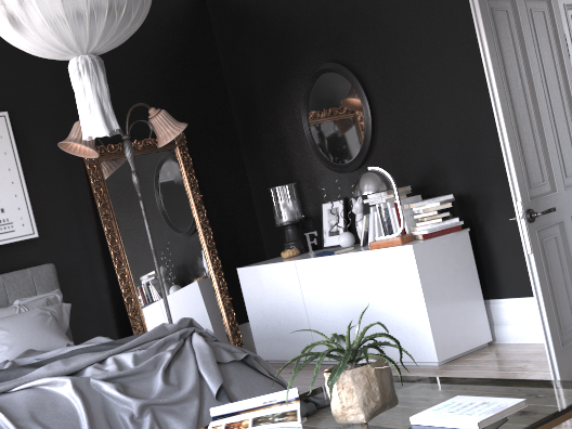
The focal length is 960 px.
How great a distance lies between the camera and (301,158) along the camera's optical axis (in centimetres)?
856

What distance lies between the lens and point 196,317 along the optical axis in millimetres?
8704

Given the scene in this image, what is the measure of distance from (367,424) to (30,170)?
18.4 feet

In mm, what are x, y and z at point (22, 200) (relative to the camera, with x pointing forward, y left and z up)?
(8114, 2136, 107)

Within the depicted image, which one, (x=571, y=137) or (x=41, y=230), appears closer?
(x=571, y=137)

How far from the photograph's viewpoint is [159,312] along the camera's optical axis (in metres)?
8.53

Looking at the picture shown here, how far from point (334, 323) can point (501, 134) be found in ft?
9.09

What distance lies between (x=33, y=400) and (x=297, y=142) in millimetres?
3873

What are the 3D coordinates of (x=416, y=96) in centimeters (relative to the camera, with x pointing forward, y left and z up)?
(719, -98, 89)

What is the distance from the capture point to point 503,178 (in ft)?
21.7

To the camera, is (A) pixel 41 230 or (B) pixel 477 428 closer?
(B) pixel 477 428

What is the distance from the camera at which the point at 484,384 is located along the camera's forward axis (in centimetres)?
341

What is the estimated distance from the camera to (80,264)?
8.37m

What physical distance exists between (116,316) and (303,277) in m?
1.81

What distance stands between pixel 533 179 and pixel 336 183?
2612 mm

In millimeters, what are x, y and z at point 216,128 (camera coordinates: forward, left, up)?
(9230, 652, 813)

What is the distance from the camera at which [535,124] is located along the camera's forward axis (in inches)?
216

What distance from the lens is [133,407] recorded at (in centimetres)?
544

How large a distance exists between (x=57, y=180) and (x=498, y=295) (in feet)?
12.6

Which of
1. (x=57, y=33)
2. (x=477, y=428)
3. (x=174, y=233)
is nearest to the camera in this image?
(x=477, y=428)

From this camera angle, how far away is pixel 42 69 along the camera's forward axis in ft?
27.5

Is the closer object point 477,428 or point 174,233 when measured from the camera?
point 477,428

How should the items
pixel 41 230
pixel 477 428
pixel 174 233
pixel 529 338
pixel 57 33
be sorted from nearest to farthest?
1. pixel 477 428
2. pixel 57 33
3. pixel 529 338
4. pixel 41 230
5. pixel 174 233
